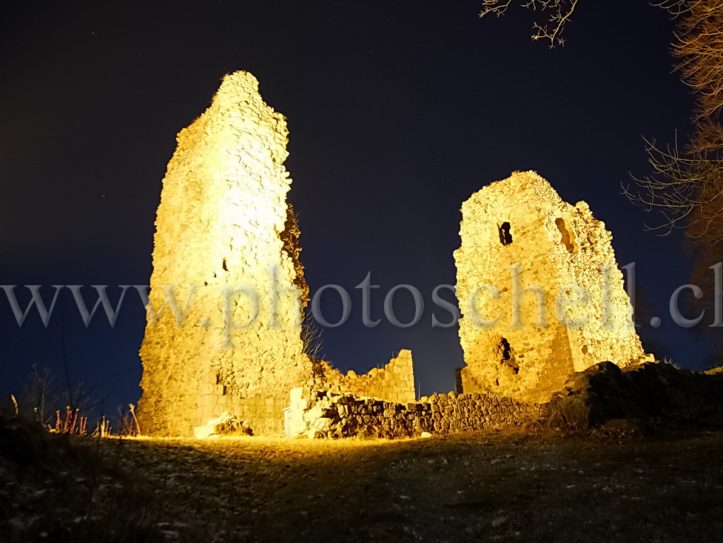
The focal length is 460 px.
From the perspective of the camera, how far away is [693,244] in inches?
406

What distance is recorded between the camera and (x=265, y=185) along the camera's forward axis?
41.5ft

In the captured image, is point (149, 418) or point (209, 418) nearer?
point (209, 418)

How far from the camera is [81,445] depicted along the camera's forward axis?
14.7ft

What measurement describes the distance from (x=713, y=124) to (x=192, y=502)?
25.0 ft

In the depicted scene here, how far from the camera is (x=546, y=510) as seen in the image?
413 centimetres

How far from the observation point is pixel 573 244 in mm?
16428

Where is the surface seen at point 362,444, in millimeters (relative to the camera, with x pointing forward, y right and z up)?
(8481, 31, -3144)

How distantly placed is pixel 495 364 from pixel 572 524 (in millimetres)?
12645

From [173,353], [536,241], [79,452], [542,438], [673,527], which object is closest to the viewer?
[673,527]

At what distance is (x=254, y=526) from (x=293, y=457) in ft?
9.54

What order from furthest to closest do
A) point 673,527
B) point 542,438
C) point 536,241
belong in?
point 536,241 → point 542,438 → point 673,527

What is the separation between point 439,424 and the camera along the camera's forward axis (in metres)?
10.8

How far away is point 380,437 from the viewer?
958 cm

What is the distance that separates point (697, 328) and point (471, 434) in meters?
14.8

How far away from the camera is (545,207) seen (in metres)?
16.4

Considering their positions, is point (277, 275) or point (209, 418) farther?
point (277, 275)

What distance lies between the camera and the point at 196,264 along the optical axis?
38.6 ft

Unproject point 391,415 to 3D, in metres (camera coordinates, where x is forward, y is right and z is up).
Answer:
(10.06, 0.65, -3.11)

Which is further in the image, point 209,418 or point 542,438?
point 209,418

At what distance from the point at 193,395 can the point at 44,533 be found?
314 inches

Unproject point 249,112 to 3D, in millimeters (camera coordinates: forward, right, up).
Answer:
(13023, -3098, 4406)

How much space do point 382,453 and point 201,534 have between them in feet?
12.9
